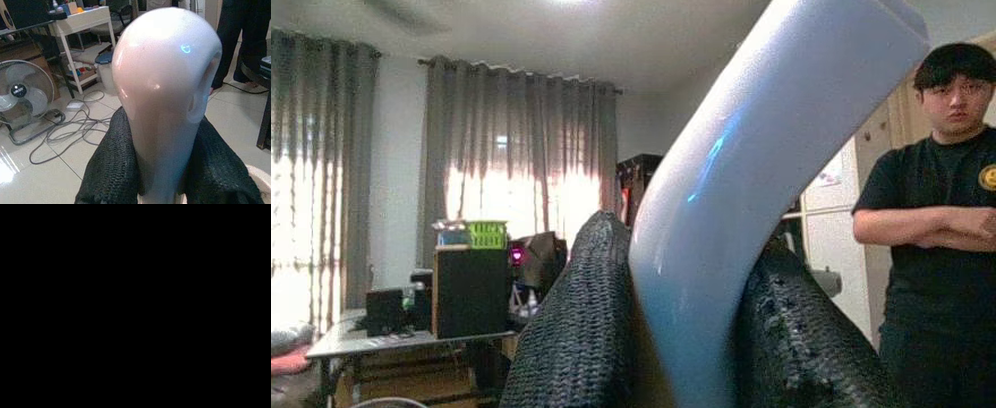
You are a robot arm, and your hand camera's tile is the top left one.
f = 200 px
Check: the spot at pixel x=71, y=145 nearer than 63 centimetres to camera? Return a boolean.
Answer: false
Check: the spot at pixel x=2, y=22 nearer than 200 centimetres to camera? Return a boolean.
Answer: true
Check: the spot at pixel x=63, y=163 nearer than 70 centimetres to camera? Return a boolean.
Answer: false
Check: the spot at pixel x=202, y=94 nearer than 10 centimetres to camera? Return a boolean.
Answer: true
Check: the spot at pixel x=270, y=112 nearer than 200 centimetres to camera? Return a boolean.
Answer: true
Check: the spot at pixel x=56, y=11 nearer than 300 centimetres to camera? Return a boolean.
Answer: true
